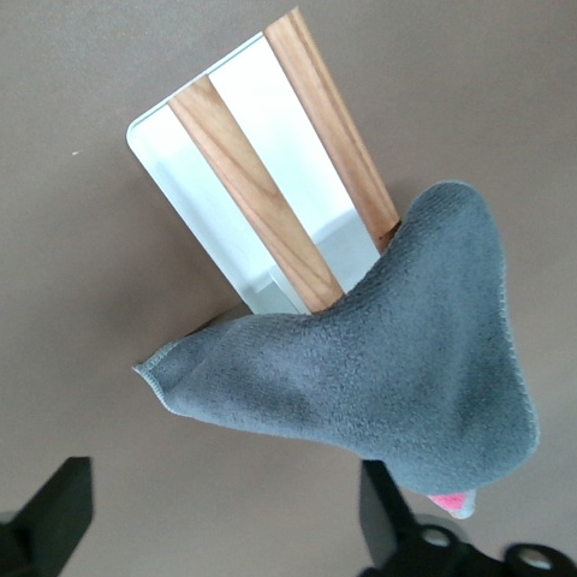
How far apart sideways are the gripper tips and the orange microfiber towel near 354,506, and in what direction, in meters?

I can't see the orange microfiber towel here.

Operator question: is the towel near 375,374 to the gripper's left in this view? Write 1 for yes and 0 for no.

0

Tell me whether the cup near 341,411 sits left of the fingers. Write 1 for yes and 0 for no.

I can't see the cup here.

